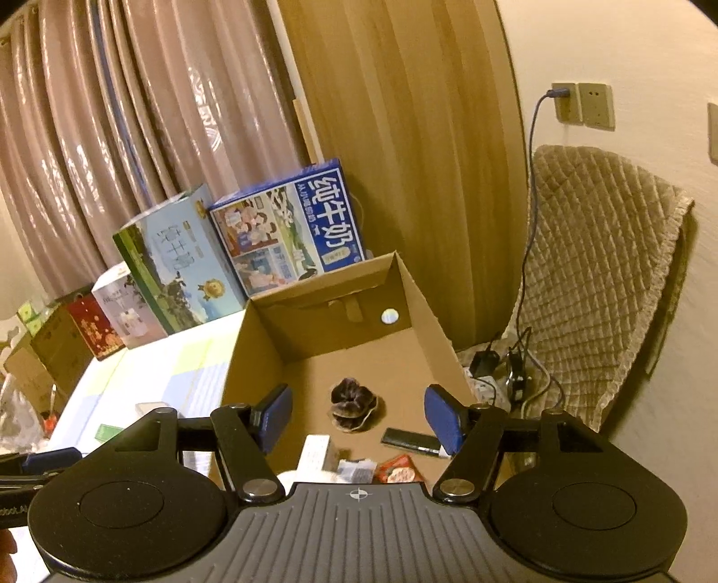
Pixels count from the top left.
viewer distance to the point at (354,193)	28 inches.
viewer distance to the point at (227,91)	46 inches.
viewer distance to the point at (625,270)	17 inches.
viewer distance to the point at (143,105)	43 inches.
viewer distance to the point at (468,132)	27 inches.
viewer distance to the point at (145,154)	47 inches.
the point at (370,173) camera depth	27 inches.
